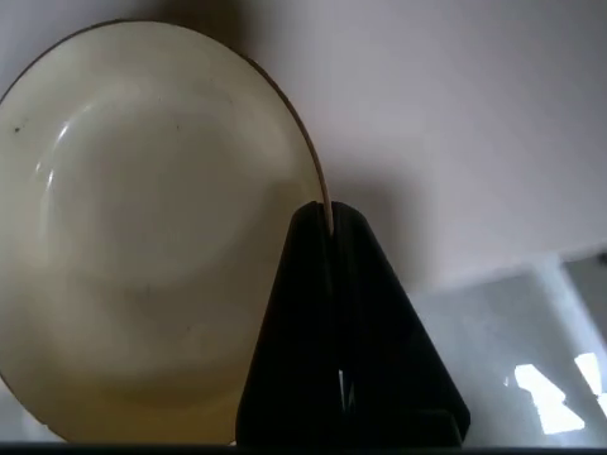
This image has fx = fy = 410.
What's the depth of the spot at column 487, row 340 in this frame (centimetres)? Digits only.
Answer:
53.1
Report the depth value at the spot at column 567, row 422. (in centimetres) Digits only.
Answer:
51.4
Tell me how far into the scene the spot at column 534, row 391 sits, measured from the camera. (in centimetres) Digits only.
Answer:
52.1
Give the depth of the spot at column 516, row 406 relative to the camera. (in centimetres) Digits only.
Answer:
52.4
Depth to the spot at column 482, row 376, please. (in centimetres) Digits only.
Answer:
53.3
What's the distance to the spot at column 531, row 411 from the camera position (centimetres)? Digits only.
Answer:
52.1
